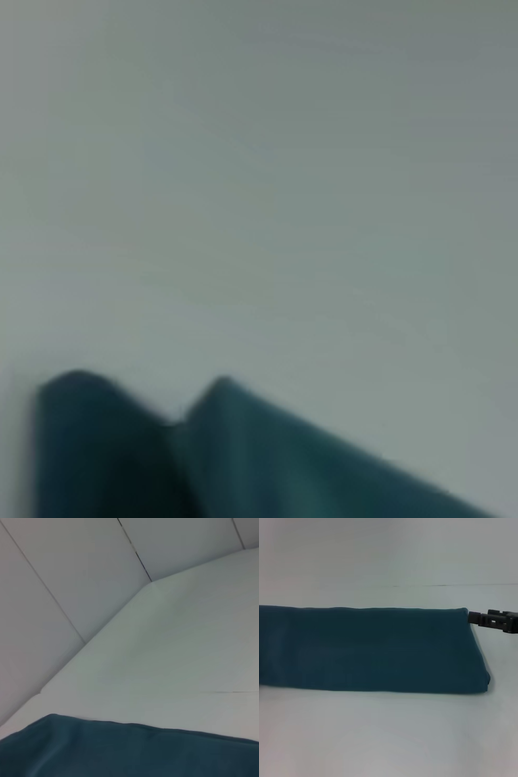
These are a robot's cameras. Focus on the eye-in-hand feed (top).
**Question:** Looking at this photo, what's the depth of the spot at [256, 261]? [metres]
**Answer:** I'd estimate 0.437m.

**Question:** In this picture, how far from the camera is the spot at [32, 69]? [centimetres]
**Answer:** It's roughly 44.8cm from the lens.

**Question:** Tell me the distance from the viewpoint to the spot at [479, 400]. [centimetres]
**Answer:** It's 44.9cm away.

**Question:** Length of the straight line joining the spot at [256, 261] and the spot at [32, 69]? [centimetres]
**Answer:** Just about 10.4cm.

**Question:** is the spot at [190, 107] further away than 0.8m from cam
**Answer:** no

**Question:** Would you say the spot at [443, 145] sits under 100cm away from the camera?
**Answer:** yes

